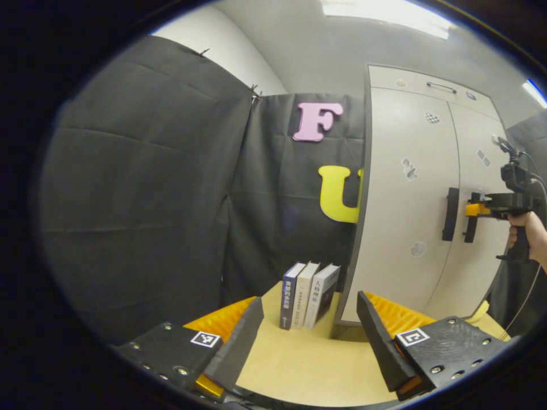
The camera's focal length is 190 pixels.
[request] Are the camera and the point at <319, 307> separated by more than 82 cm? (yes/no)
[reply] no
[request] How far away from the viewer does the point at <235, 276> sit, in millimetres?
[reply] 1001 mm
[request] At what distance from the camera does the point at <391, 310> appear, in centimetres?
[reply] 8.8 cm
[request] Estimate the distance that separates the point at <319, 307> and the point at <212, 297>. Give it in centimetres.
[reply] 59.0 cm
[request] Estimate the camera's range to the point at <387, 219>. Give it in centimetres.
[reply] 37.8 cm
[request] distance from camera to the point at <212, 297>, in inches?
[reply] 32.2 in
